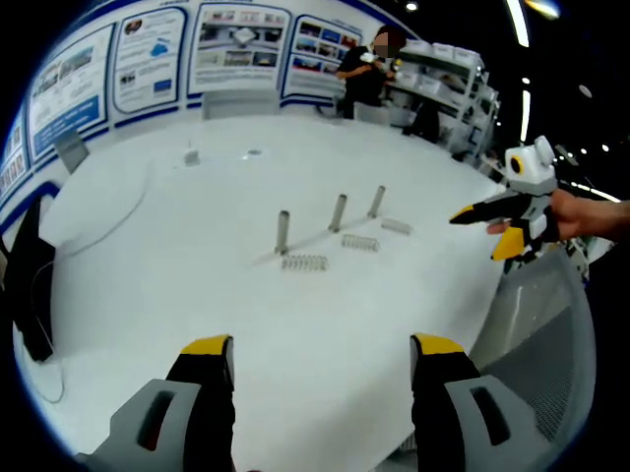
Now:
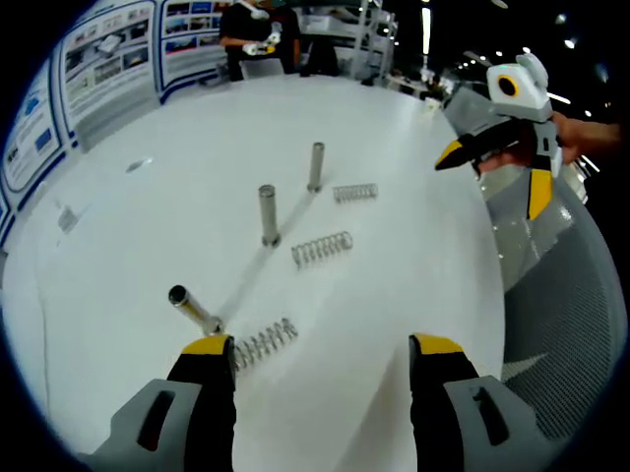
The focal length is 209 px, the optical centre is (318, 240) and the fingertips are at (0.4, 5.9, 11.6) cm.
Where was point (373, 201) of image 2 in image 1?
[405, 236]
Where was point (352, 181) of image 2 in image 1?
[398, 219]
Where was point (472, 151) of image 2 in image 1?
[481, 215]
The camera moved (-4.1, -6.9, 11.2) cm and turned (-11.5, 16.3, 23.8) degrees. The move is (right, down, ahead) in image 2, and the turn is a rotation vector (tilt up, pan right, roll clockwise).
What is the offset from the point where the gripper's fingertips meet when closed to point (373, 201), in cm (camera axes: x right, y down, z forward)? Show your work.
Same point in image 1: (405, 236)
Lens distortion: too large to triangulate
Depth by eye ~ 23.7 cm
Right of the camera ~ 6.5 cm
Down from the camera ~ -4.7 cm
From the fingertips = (right, down, depth) - fingertips = (6.5, -4.7, 23.7) - (0.4, 5.9, 11.6) = (6.1, -10.6, 12.1) cm
Would the fingertips close on that exact spot? no
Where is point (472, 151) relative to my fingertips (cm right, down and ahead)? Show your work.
Same point in image 1: (481, 215)
Lens distortion: significant, but it mostly cancels in the depth
Without the rotation = (481, 215) rotated by (11.5, -16.3, -23.8) degrees = (381, 131)
Parallax in x = 381 - 472 = -91 px
Pixels from centre = 381 - 318 = 63 px
Depth = (focal length * move right - pixels from centre * move ahead) / parallax = (209 * (-4.1) - 63 * 11.2) / (-91) = (-856.9 - 705.6) / (-91) = -1562.5 / (-91) = 17.2 cm
Right of the camera ~ 17.2 cm
Down from the camera ~ -10.0 cm
From the fingertips = (right, down, depth) - fingertips = (17.2, -10.0, 17.2) - (0.4, 5.9, 11.6) = (16.8, -15.9, 5.6) cm
Would the fingertips close on that exact spot? no
